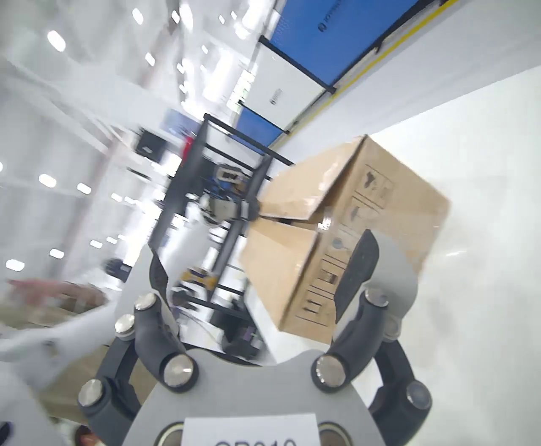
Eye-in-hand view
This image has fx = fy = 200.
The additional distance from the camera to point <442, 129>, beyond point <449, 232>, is 6 centimeters.
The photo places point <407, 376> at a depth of 7 centimeters.
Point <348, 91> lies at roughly 237 centimeters from the camera.
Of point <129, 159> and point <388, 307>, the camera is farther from point <129, 159>.
